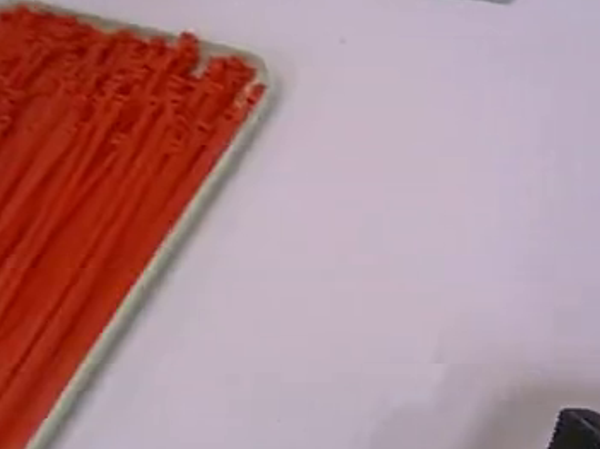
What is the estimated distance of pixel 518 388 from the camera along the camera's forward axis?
286 millimetres

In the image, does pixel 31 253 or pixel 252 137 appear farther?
pixel 252 137

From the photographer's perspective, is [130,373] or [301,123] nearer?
[130,373]

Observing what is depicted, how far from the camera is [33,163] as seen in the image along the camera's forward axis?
1.248 feet

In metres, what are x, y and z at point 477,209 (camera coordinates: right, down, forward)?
(0.085, -0.008, 0.336)

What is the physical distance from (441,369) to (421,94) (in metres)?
0.160

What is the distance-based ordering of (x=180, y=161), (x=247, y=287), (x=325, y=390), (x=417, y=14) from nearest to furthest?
(x=325, y=390)
(x=247, y=287)
(x=180, y=161)
(x=417, y=14)

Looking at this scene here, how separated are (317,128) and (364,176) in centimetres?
4.4

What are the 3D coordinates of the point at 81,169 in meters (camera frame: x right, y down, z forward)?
(-0.124, -0.031, 0.370)

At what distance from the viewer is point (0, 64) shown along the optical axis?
0.440 meters

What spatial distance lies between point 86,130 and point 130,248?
0.089 metres

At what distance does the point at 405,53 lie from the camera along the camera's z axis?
40.0cm

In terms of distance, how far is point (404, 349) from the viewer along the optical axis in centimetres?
30.2

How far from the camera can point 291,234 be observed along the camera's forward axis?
0.343 meters

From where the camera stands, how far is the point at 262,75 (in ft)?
1.301

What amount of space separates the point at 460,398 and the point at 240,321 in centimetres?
10.3

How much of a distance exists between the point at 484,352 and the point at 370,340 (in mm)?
48

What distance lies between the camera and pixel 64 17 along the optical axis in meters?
0.457

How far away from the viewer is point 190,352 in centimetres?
31.5

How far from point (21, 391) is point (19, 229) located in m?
0.095

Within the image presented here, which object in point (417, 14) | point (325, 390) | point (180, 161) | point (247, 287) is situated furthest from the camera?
point (417, 14)

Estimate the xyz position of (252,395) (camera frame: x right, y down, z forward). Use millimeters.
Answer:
(-22, 76, 300)
